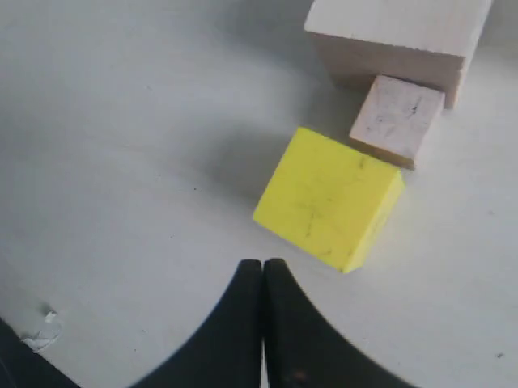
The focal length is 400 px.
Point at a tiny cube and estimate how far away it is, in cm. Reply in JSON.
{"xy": [400, 109], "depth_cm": 22.4}
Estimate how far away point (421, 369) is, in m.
0.239
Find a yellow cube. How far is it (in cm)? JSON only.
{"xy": [329, 197], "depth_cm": 21.2}
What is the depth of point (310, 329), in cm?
7.9
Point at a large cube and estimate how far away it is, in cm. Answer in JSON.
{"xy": [422, 42], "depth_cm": 18.4}
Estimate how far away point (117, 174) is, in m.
0.350
